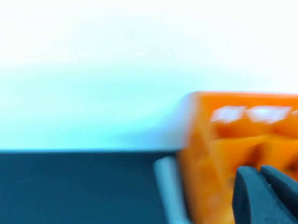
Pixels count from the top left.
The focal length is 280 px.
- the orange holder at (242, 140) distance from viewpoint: 34.8 cm
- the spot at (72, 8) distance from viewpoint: 28.1 cm
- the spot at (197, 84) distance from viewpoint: 37.0 cm
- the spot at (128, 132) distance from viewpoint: 43.4 cm
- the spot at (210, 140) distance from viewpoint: 34.2 cm
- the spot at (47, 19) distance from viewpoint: 28.8 cm
